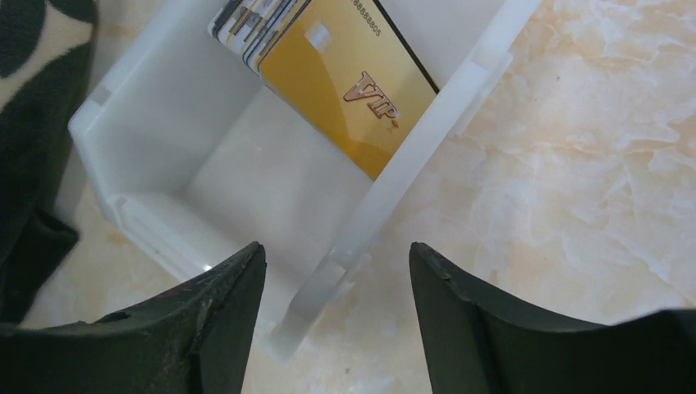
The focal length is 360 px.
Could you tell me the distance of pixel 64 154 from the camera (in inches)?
8.44

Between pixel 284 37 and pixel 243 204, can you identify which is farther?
pixel 243 204

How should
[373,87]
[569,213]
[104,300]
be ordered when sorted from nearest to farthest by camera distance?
1. [373,87]
2. [569,213]
3. [104,300]

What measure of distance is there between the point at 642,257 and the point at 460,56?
5.60 inches

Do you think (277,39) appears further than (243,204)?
No

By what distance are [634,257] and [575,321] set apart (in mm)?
148

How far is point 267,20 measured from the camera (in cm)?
14.5

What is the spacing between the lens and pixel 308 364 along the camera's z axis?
19.0 centimetres

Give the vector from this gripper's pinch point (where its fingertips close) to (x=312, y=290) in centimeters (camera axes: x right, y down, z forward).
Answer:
(-0.8, 1.0, -3.2)

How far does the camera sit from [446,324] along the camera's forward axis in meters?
0.100

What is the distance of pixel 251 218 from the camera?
204 millimetres

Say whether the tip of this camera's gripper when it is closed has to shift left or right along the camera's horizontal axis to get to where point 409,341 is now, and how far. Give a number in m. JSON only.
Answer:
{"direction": "right", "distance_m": 0.036}

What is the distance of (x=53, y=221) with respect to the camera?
20.8 cm

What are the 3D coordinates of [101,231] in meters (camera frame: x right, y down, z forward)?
(-0.150, 0.020, 0.214)

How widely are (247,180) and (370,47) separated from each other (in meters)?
0.104

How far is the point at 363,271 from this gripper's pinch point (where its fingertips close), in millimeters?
50

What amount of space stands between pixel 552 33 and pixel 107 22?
27.6 cm

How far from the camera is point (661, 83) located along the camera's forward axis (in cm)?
18.8

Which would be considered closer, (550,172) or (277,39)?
(277,39)

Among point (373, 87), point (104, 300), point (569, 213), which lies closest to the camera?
point (373, 87)

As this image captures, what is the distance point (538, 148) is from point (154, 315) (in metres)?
0.192

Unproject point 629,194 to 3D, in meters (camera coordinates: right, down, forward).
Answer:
(0.146, -0.002, 0.182)

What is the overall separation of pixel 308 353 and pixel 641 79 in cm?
23.3

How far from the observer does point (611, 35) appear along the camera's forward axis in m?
0.194

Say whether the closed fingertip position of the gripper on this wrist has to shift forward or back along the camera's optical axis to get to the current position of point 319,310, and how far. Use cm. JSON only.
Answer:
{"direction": "back", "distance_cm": 3.1}

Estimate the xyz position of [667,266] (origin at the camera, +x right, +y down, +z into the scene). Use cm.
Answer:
(16.1, 3.4, 17.6)

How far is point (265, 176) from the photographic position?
0.675ft
